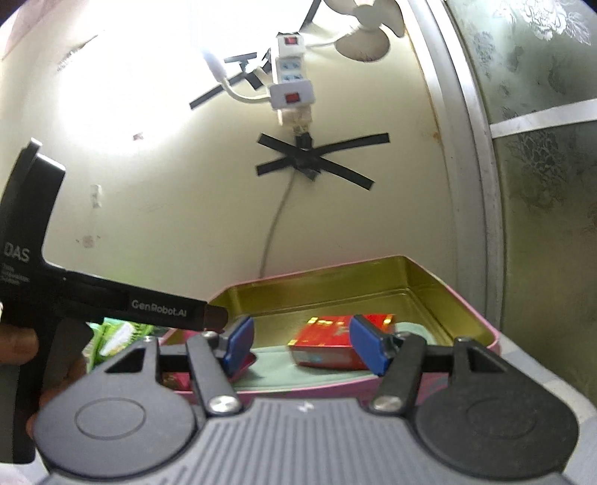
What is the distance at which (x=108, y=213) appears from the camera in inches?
17.63

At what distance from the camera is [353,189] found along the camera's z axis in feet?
1.377

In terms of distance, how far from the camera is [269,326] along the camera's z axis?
16.24 inches

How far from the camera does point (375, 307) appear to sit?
1.287ft

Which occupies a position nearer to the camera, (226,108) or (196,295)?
(226,108)

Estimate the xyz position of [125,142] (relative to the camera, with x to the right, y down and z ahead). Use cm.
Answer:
(-33.5, -23.8, 41.3)

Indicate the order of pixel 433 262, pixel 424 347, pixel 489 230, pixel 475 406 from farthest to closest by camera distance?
pixel 433 262 > pixel 489 230 > pixel 424 347 > pixel 475 406

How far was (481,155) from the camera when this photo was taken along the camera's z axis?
32.7 cm

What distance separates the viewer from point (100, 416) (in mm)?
44

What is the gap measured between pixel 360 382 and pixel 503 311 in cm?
38.7

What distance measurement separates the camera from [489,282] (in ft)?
1.297

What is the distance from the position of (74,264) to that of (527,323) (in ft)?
2.876

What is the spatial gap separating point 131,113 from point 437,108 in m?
0.545

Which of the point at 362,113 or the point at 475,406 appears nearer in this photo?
the point at 475,406

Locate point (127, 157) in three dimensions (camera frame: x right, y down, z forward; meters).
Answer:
(-0.327, -0.207, 0.420)

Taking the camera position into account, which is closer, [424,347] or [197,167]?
[424,347]

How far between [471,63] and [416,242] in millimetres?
309

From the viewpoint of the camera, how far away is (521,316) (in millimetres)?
329

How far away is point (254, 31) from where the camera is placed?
36.1cm

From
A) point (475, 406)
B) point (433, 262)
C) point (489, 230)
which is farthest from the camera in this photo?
point (433, 262)

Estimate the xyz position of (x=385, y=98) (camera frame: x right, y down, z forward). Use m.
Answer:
(0.133, -0.270, 0.371)

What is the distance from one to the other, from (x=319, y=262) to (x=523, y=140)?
35.9 centimetres

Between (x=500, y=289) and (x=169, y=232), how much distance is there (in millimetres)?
574
